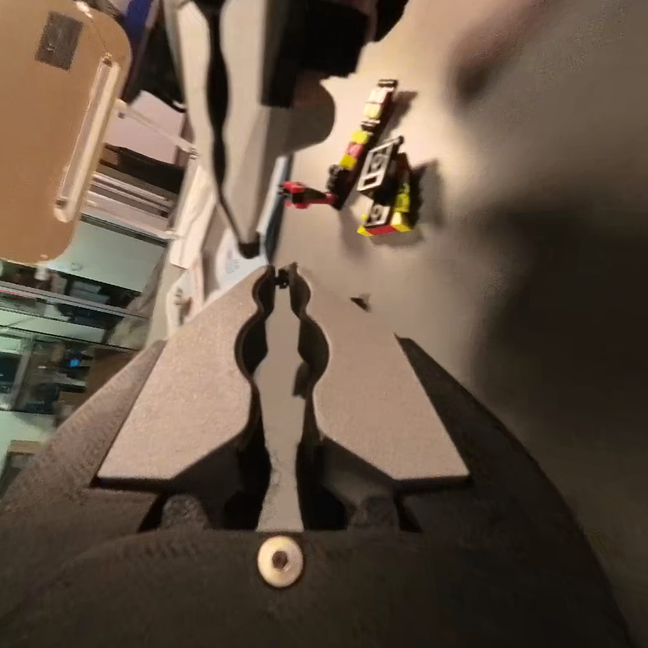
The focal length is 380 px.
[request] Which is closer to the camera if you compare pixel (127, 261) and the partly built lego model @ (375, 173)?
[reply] The partly built lego model @ (375, 173) is closest.
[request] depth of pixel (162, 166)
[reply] Looks like 2.681 metres.
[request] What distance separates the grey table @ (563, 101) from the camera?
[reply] Close to 0.146 metres.
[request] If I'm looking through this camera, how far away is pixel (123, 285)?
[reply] It's about 4.551 metres away.
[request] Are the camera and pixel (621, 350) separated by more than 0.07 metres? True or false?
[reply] true
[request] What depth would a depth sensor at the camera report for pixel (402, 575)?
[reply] 0.052 metres from the camera.
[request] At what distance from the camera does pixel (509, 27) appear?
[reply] 0.173 metres or so.
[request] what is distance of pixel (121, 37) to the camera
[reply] Close to 0.446 metres.
